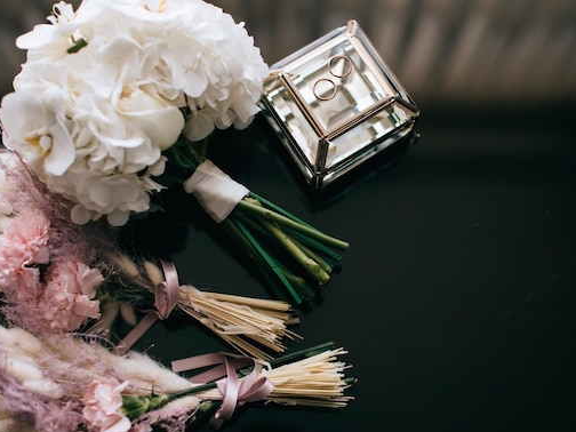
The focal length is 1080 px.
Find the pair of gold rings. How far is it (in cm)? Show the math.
Location: (336, 71)
Edge pixels: (317, 98), (348, 56)
Apparent size = √((348 - 317)² + (98 - 56)²) = 52 px
Actual size ≈ 4.2 cm
Distance from the camera = focal length · actual size / apparent size = 1080 · 4.2 / 52 = 87.2 cm
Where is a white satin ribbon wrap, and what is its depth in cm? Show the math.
Location: (215, 190)
Edge pixels: (194, 172), (233, 208)
Apparent size = √((233 - 194)² + (208 - 172)²) = 53 px
Actual size ≈ 4.1 cm
Distance from the camera = focal length · actual size / apparent size = 1080 · 4.1 / 53 = 83.5 cm
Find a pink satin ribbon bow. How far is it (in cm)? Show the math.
Location: (228, 382)
Edge pixels: (173, 361), (265, 397)
Apparent size = √((265 - 173)² + (397 - 361)²) = 99 px
Actual size ≈ 7.3 cm
Distance from the camera = focal length · actual size / apparent size = 1080 · 7.3 / 99 = 79.6 cm
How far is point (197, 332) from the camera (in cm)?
84.9
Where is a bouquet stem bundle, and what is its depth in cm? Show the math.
Location: (205, 308)
Edge pixels: (111, 262), (298, 337)
Apparent size = √((298 - 111)² + (337 - 262)²) = 201 px
Actual size ≈ 15.5 cm
Distance from the camera = focal length · actual size / apparent size = 1080 · 15.5 / 201 = 83.3 cm
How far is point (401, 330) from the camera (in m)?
0.858
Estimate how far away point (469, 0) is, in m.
0.936
